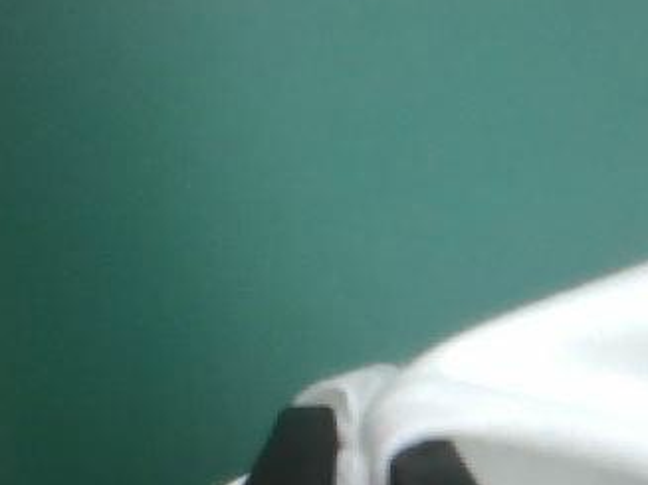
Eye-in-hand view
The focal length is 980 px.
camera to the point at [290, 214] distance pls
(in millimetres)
238 mm
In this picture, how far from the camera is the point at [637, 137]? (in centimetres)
24.2 cm
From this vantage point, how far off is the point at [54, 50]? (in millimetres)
258 mm
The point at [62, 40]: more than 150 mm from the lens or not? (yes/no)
Yes
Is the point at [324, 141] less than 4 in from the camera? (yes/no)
No
